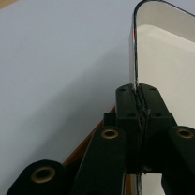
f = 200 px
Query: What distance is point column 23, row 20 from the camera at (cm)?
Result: About 30 cm.
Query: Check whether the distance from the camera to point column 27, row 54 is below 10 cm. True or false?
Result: False.
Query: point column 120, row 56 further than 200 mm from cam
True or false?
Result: True.
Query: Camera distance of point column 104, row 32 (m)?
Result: About 0.30 m.
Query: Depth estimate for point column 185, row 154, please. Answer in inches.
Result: About 2 in.
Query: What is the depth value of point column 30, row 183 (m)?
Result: About 0.06 m.
